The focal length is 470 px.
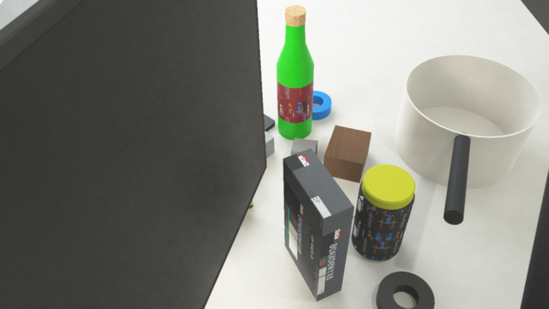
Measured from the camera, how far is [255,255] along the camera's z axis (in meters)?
0.66

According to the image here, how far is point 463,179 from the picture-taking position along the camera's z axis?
0.57 m

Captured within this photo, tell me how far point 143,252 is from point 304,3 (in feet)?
3.04

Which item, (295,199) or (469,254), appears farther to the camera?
(469,254)

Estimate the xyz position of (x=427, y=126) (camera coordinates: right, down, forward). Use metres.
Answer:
(0.223, -0.040, 0.683)

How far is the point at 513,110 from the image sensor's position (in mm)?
774

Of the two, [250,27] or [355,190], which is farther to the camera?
[355,190]

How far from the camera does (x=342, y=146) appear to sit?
0.74 metres

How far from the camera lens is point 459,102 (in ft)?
2.78

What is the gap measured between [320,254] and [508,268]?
0.953 ft

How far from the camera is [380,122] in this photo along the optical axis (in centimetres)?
84.3

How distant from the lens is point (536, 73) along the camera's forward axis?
0.93m

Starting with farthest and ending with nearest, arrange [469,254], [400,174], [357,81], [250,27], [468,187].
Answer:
[357,81] > [468,187] > [469,254] > [400,174] > [250,27]

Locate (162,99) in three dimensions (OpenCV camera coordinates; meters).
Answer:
(-0.076, -0.037, 0.320)

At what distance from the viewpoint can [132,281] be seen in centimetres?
33.1

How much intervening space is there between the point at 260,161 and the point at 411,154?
0.28 m

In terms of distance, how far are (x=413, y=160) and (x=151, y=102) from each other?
53.9 centimetres

